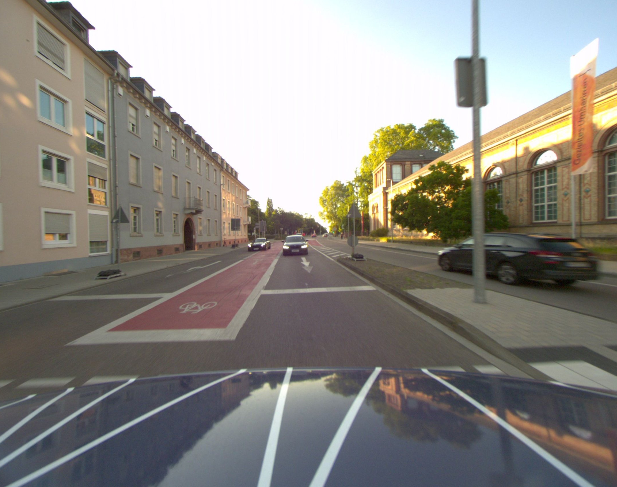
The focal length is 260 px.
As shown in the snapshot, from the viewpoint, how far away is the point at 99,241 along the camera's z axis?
13.4 metres

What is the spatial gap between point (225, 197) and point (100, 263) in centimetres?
2616

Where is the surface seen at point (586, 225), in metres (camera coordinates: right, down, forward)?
(18.59, -1.21, 19.05)

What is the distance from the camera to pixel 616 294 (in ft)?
22.5

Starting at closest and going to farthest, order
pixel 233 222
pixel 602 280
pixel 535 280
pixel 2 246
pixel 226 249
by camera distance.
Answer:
pixel 602 280, pixel 535 280, pixel 2 246, pixel 226 249, pixel 233 222

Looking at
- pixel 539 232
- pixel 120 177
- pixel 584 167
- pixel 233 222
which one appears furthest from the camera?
pixel 233 222

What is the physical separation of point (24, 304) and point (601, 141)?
2985 centimetres

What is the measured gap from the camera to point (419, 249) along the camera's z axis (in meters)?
23.6

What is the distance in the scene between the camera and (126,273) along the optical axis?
12078mm

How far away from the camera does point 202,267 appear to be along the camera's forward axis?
47.1 feet

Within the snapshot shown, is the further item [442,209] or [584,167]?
[442,209]

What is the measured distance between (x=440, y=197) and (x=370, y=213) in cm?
3703

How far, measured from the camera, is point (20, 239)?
9.26 m

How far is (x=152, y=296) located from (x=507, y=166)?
1185 inches

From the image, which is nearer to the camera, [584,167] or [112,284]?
[112,284]

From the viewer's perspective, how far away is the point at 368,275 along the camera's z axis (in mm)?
9309

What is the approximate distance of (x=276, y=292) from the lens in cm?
770

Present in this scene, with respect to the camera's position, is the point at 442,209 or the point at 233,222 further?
the point at 233,222

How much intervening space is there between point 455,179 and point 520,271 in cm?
2109

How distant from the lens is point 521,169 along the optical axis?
23.8 m

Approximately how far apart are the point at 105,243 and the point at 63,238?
262 centimetres

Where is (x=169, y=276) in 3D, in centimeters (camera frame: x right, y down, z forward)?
(-625, 148, 1128)

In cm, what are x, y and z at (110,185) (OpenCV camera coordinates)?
(-1139, -334, 1413)
